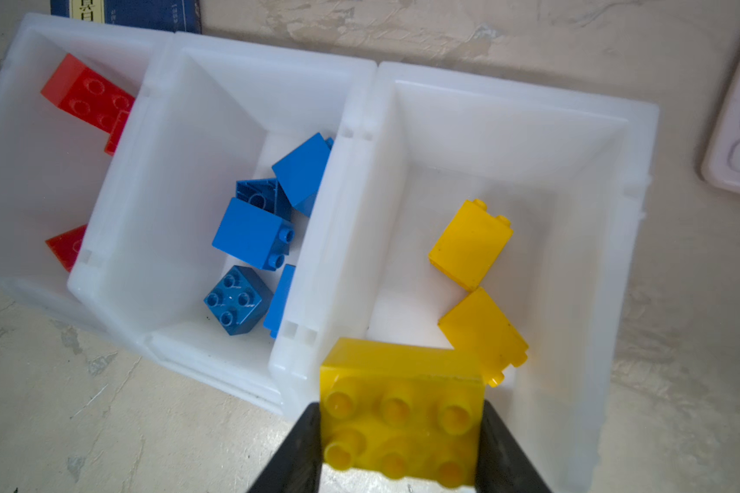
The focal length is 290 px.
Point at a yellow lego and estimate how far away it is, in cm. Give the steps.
Location: (400, 397)
Endpoints: (321, 404), (480, 422)
Apparent size = sqrt((480 - 321)^2 + (422 - 404)^2) = 160 px
True size ≈ 4.5 cm
Distance from the camera = focal length * true size / apparent size = 290 * 4.5 / 160 = 8.2 cm
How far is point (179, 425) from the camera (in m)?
0.22
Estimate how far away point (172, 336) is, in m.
0.18
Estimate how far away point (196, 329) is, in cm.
19.9
